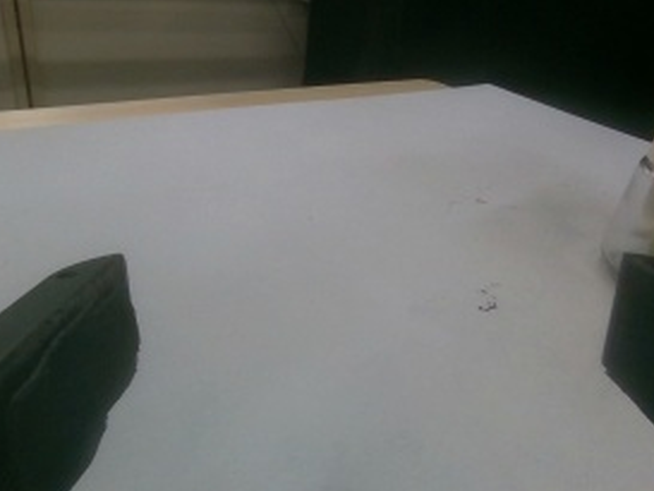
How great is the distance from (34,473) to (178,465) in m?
0.116

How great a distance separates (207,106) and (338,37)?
3.489 ft

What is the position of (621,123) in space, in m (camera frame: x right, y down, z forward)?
(0.385, -0.160, 0.681)

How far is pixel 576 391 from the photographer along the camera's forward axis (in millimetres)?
226

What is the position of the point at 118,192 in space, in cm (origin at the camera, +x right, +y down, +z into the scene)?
(-12.6, -3.2, 31.0)

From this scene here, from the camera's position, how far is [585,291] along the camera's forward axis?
0.975ft

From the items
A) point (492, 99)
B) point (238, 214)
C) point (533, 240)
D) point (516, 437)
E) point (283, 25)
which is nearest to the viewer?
point (516, 437)

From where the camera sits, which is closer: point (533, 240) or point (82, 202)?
point (82, 202)

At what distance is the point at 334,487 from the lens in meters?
0.169

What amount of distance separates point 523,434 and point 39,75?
58.55 inches

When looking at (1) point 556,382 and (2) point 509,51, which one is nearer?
(1) point 556,382

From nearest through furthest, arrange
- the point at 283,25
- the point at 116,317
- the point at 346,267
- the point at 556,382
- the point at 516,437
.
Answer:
the point at 116,317
the point at 516,437
the point at 556,382
the point at 346,267
the point at 283,25

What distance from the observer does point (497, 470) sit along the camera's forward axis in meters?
0.184

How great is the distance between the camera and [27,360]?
0.059 metres

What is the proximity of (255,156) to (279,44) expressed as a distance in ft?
4.964

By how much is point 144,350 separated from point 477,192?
0.275m

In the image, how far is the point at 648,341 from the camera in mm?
84

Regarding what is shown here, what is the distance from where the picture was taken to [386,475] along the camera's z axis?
17.6 centimetres

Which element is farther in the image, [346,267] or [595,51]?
[595,51]

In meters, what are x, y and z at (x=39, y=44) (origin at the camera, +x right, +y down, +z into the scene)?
(-0.732, -0.513, 1.288)

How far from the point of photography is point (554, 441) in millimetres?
200

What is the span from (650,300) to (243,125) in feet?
1.269

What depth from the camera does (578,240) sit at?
350 millimetres
